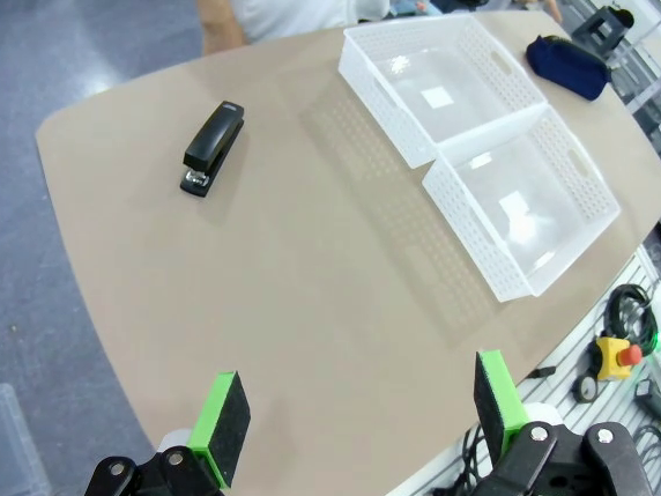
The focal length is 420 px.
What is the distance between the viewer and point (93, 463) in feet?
3.34

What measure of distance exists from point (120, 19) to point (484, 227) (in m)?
2.02

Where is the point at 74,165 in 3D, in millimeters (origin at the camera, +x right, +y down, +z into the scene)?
(-307, -101, 433)

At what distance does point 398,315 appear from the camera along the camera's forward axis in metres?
0.48

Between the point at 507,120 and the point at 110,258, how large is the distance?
0.55 m

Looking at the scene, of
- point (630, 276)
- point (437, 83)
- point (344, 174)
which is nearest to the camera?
point (344, 174)

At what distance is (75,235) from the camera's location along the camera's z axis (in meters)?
0.41

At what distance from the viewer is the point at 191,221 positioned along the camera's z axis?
45.1 cm

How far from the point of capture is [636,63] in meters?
2.93

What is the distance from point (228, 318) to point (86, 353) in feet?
3.31

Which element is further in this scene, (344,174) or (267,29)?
(267,29)

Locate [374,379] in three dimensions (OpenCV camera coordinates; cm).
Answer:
(4.9, 14.4, 44.2)

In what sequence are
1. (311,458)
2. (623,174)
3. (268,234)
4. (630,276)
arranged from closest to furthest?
1. (311,458)
2. (268,234)
3. (623,174)
4. (630,276)

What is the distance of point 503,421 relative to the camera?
95 millimetres

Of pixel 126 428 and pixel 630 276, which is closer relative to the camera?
pixel 630 276

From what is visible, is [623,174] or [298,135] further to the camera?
[623,174]

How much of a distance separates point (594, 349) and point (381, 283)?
0.54 metres

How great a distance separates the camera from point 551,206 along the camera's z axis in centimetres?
61.7

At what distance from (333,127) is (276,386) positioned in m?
0.34

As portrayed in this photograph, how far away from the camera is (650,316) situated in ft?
2.45

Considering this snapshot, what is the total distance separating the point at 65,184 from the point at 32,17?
2022mm

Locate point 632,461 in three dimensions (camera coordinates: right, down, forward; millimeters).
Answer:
(68, 47, 68)

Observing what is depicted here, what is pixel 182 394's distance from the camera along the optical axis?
382mm
